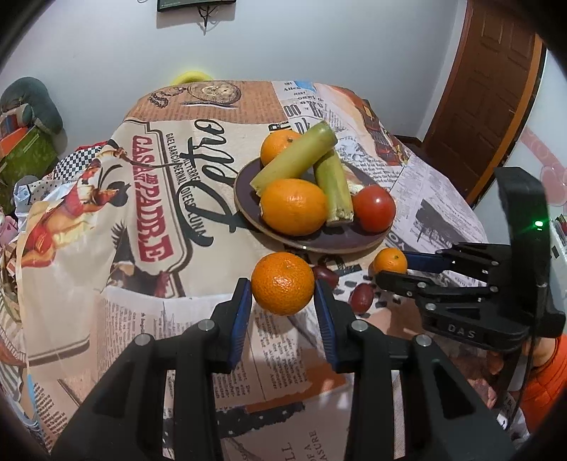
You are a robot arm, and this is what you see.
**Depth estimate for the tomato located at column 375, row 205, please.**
around 0.202 m

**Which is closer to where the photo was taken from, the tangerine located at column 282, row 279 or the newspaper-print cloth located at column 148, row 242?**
the tangerine

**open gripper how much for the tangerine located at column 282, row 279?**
around 0.034 m

